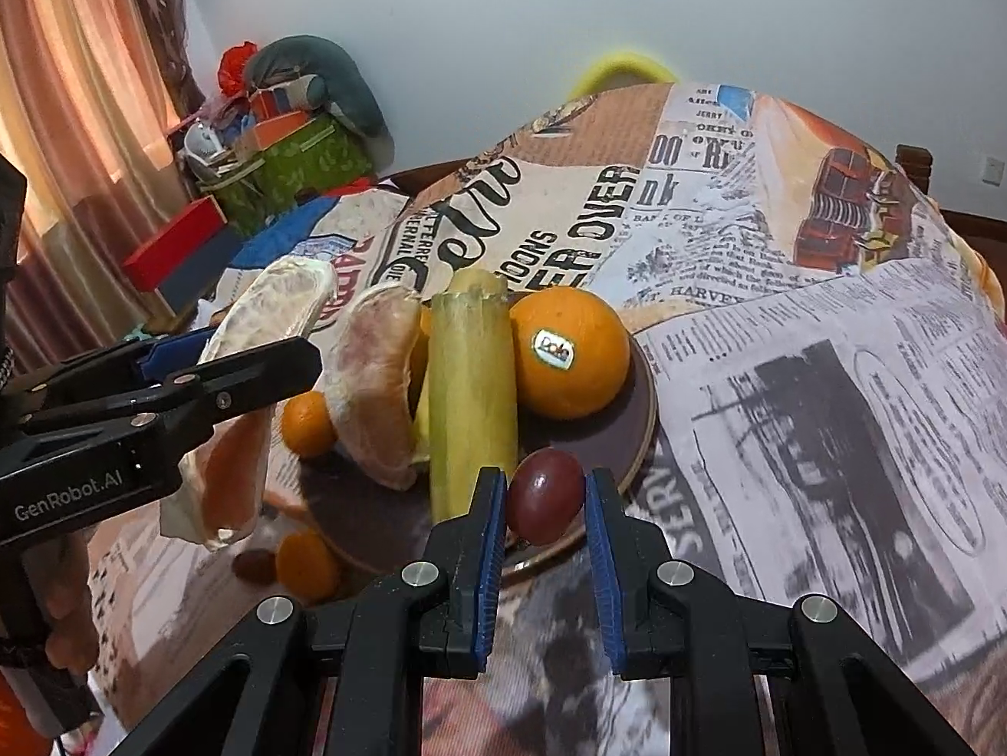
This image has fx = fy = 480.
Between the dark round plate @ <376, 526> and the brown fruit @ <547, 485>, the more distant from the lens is the dark round plate.
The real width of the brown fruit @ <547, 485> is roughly 1.9 centimetres.
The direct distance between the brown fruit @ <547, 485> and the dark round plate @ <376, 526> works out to 13.1 centimetres.
